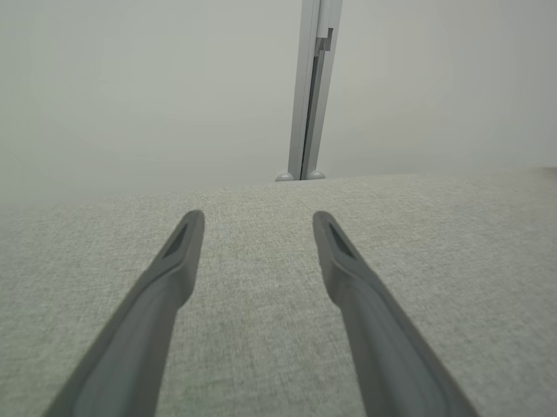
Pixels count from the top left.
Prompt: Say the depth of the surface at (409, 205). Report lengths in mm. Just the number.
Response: 234

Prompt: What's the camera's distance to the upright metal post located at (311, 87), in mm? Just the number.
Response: 536

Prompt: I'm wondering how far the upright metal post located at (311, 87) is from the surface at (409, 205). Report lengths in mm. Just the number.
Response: 382

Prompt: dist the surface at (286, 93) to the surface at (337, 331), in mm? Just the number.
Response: 469

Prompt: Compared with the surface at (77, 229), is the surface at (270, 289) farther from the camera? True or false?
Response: False.

